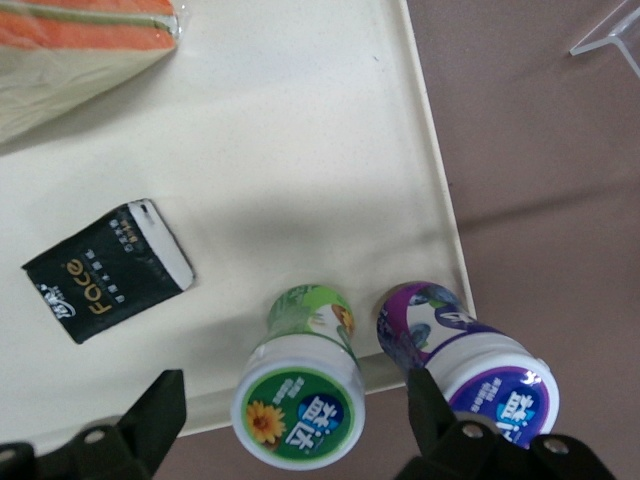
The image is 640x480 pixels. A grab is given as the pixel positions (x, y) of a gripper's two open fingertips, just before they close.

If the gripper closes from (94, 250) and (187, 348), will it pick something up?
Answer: No

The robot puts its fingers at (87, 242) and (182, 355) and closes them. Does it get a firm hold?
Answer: No

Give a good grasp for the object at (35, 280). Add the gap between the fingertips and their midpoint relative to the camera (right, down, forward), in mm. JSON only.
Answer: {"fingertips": [[82, 209], [158, 319]], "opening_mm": 76, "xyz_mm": [-118, 15, 223]}

